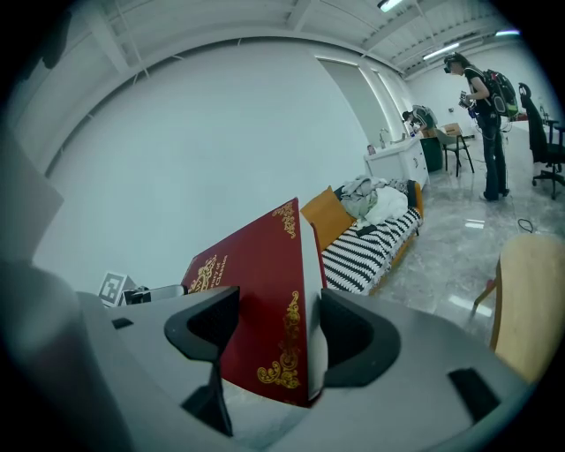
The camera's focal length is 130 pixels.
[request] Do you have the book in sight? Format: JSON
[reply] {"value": true}
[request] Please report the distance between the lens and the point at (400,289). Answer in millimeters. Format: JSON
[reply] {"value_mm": 736}
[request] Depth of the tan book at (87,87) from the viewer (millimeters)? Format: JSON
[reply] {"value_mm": null}
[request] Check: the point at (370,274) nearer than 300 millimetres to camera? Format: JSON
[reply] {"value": false}
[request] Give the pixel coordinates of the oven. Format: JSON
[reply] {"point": null}
